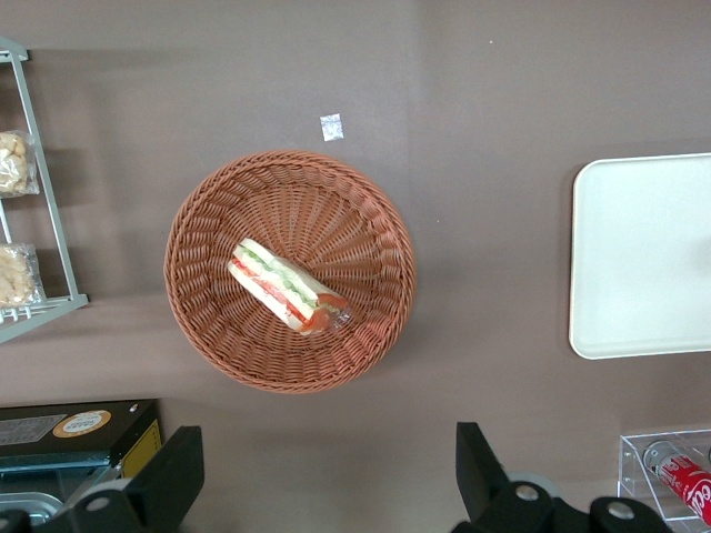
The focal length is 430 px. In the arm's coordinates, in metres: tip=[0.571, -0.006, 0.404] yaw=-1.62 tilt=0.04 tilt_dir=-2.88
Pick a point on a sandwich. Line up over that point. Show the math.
Sandwich: pixel (287, 287)
Where the gripper would land: (343, 250)
Offset right in the picture: about -0.060 m
Offset up in the picture: about -0.024 m
Picture right, in the arm's axes = (cos(yaw), sin(yaw)) = (cos(-1.62), sin(-1.62)) = (-0.049, -0.999)
Picture up, in the arm's axes = (-sin(yaw), cos(yaw)) = (0.999, -0.049)
Move = offset right * picture right + offset up * picture up = -0.060 * (-0.049, -0.999) + (-0.024) * (0.999, -0.049) = (-0.021, 0.061) m
Target = tip + move = (0.571, -0.006) + (-0.021, 0.061) = (0.550, 0.055) m
Length of the move = sqrt((-0.021)^2 + 0.061^2) = 0.065 m
Lined up already (within 0.02 m)? 0.065 >= 0.02, so no
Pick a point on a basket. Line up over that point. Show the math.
Basket: pixel (212, 212)
Where the gripper would land: (343, 250)
Offset right in the picture: about -0.156 m
Offset up in the picture: about 0.052 m
Picture right, in the arm's axes = (cos(yaw), sin(yaw)) = (cos(-1.62), sin(-1.62)) = (-0.049, -0.999)
Picture up, in the arm's axes = (-sin(yaw), cos(yaw)) = (0.999, -0.049)
Move = offset right * picture right + offset up * picture up = -0.156 * (-0.049, -0.999) + 0.052 * (0.999, -0.049) = (0.060, 0.153) m
Target = tip + move = (0.571, -0.006) + (0.060, 0.153) = (0.631, 0.147) m
Length of the move = sqrt(0.060^2 + 0.153^2) = 0.164 m
Lined up already (within 0.02 m)? 0.164 >= 0.02, so no
